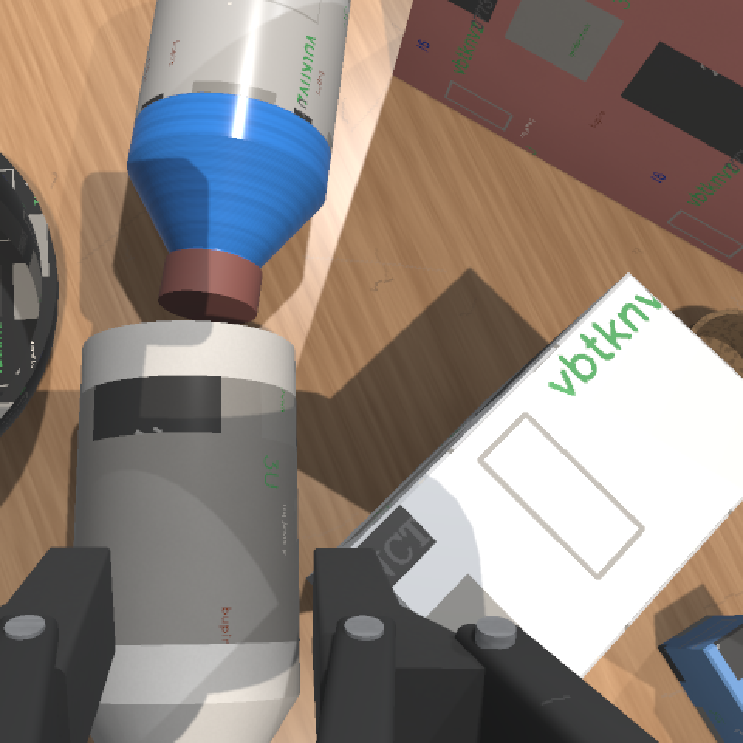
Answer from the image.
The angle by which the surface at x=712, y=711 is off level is 90°.
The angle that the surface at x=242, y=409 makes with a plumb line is 60°.
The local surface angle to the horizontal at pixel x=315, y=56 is 45°.
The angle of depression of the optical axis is 73°.
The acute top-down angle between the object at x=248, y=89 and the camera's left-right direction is 84°.
